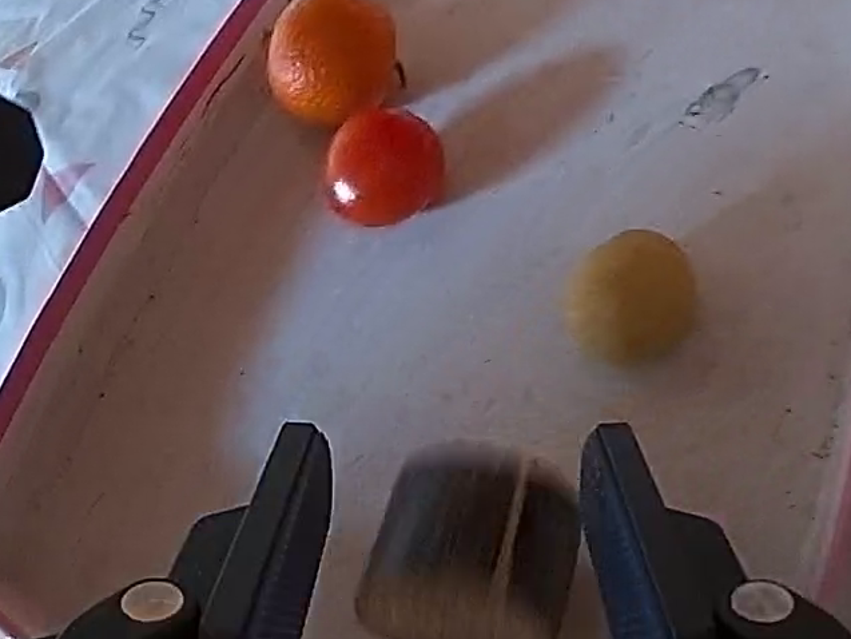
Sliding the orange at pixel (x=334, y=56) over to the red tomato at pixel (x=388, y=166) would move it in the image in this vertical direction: down.
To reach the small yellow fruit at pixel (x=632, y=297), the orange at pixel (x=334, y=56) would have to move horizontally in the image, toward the right.
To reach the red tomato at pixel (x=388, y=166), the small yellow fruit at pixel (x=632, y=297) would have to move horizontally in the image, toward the left.
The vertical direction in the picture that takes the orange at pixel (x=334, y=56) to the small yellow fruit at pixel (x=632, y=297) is down.
